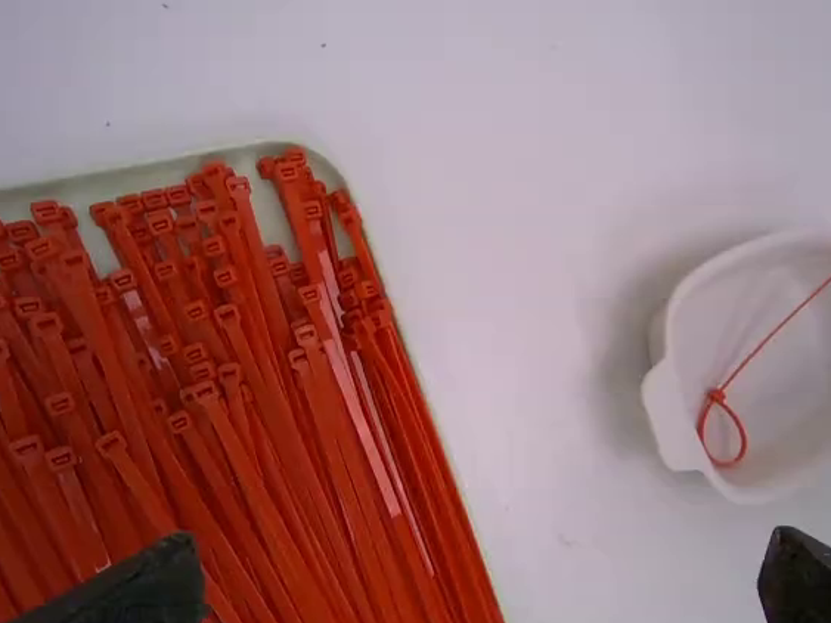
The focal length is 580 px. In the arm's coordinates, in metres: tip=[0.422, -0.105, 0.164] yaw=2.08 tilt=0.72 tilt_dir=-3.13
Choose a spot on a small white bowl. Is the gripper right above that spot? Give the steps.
Small white bowl: pixel (814, 394)
Going straight down, the gripper lands at: (331, 489)
Gap right in the picture ~ 0.336 m
Gap up in the picture ~ 0.052 m
Picture right, in the arm's axes = (cos(yaw), sin(yaw)) = (cos(2.08), sin(2.08)) = (-0.487, 0.873)
Picture up, in the arm's axes = (-sin(yaw), cos(yaw)) = (-0.873, -0.487)
Move = gap right * picture right + gap up * picture up = 0.336 * (-0.487, 0.873) + 0.052 * (-0.873, -0.487) = (-0.209, 0.268) m
New position = tip + move = (0.422, -0.105) + (-0.209, 0.268) = (0.213, 0.163) m
Length of the move = sqrt((-0.209)**2 + 0.268**2) = 0.340 m
Lined up (within 0.02 m)? 0.340 >= 0.02, so no
